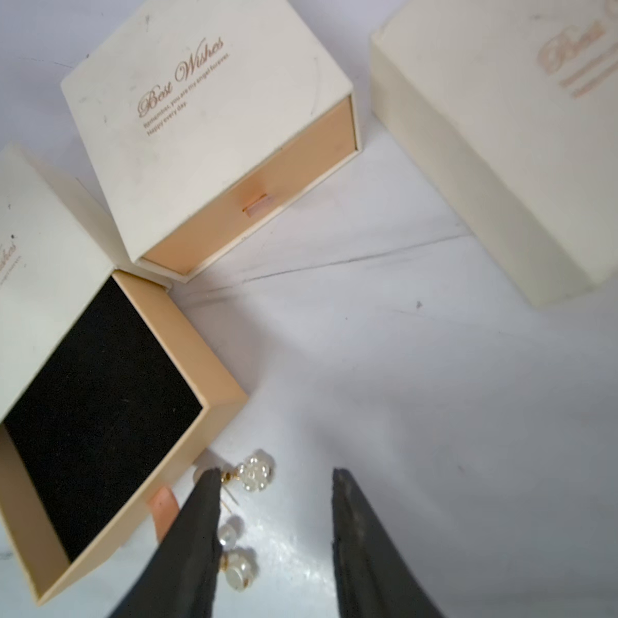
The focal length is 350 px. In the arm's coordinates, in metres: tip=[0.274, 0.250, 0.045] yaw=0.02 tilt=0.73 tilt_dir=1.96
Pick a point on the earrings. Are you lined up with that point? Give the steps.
Earrings: at (254, 473)
Spot straight below the gripper: (305, 466)
Gap right in the image ≈ -0.020 m
Gap up in the image ≈ -0.004 m
Image right, in the arm's axes = (cos(yaw), sin(yaw)) = (cos(0.02), sin(0.02)) = (1.000, 0.020)
Image up, in the arm's axes = (-sin(yaw), cos(yaw)) = (-0.020, 1.000)
Move = gap right * image right + gap up * image up = -0.020 * (1.000, 0.020) + (-0.004) * (-0.020, 1.000) = (-0.020, -0.004) m
New position = tip + move = (0.274, 0.250) + (-0.020, -0.004) = (0.254, 0.246) m
Distance to move = sqrt((-0.020)^2 + (-0.004)^2) = 0.02040 m
Lined up (within 0.02 m)? 0.02040 >= 0.02, so no
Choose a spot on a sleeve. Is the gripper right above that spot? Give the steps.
Sleeve: at (3, 300)
Spot straight below the gripper: (305, 466)
Gap right in the image ≈ -0.115 m
Gap up in the image ≈ 0.057 m
Image right, in the arm's axes = (cos(yaw), sin(yaw)) = (cos(0.02), sin(0.02)) = (1.000, 0.020)
Image up, in the arm's axes = (-sin(yaw), cos(yaw)) = (-0.020, 1.000)
Move = gap right * image right + gap up * image up = -0.115 * (1.000, 0.020) + 0.057 * (-0.020, 1.000) = (-0.116, 0.055) m
New position = tip + move = (0.274, 0.250) + (-0.116, 0.055) = (0.158, 0.305) m
Distance to move = sqrt((-0.116)^2 + 0.055^2) = 0.128 m
Lined up (within 0.02 m)? 0.128 >= 0.02, so no
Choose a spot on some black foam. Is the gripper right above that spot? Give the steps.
Black foam: at (100, 400)
Spot straight below the gripper: (305, 466)
Gap right in the image ≈ -0.080 m
Gap up in the image ≈ 0.021 m
Image right, in the arm's axes = (cos(yaw), sin(yaw)) = (cos(0.02), sin(0.02)) = (1.000, 0.020)
Image up, in the arm's axes = (-sin(yaw), cos(yaw)) = (-0.020, 1.000)
Move = gap right * image right + gap up * image up = -0.080 * (1.000, 0.020) + 0.021 * (-0.020, 1.000) = (-0.080, 0.019) m
New position = tip + move = (0.274, 0.250) + (-0.080, 0.019) = (0.194, 0.269) m
Distance to move = sqrt((-0.080)^2 + 0.019^2) = 0.082 m
Lined up (within 0.02 m)? 0.082 >= 0.02, so no
